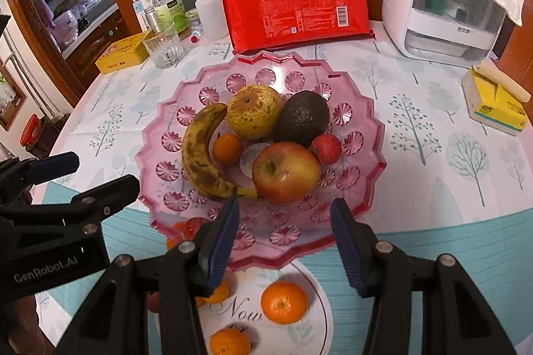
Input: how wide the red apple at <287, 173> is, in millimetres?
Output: 68 millimetres
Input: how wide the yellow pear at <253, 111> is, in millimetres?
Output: 62 millimetres
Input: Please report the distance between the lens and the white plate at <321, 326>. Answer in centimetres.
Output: 17.5 centimetres
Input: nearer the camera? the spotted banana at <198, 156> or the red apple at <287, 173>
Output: the red apple
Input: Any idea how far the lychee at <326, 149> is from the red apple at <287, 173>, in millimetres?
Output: 52 millimetres
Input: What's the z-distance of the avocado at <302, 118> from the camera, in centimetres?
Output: 24.3 centimetres
